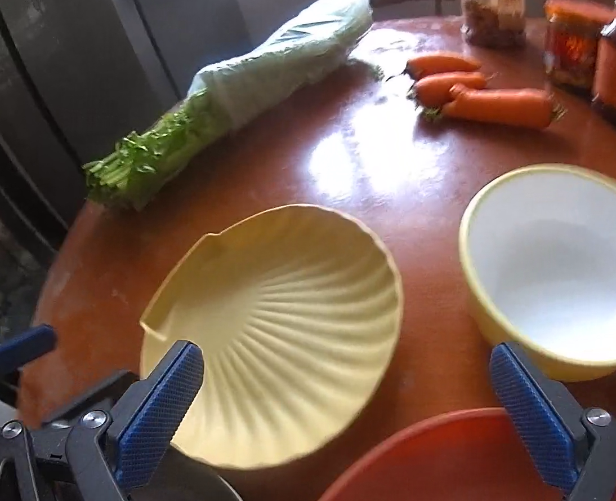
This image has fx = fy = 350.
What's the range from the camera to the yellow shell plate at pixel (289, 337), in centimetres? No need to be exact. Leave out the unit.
18

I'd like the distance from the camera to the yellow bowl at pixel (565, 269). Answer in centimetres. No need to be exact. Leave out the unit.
15

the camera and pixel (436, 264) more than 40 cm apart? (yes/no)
No.

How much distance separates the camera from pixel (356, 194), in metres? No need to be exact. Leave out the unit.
0.25

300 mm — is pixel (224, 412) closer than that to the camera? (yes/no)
Yes.

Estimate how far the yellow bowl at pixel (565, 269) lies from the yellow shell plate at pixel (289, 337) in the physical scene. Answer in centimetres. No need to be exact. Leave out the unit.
16

